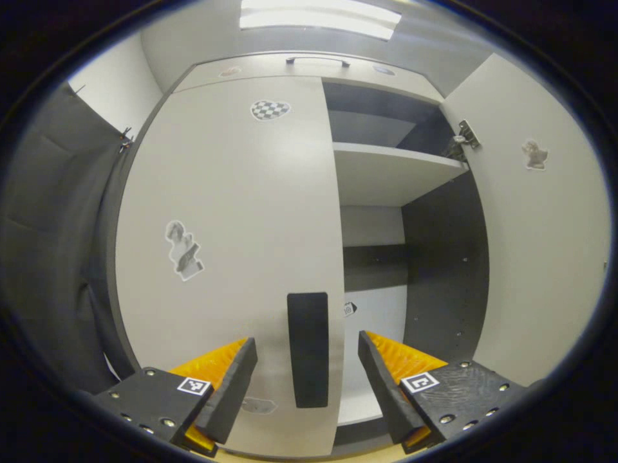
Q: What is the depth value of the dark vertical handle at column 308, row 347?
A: Its depth is about 14.4 centimeters.
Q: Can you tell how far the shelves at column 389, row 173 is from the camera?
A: Looks like 33.4 centimeters.
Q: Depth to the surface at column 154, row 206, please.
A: 19.6 centimeters or so.
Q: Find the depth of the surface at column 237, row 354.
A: 11.2 centimeters from the camera.
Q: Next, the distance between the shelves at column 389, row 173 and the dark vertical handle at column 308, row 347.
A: It comes to 32.6 centimeters.
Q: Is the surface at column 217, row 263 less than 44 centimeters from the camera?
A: Yes
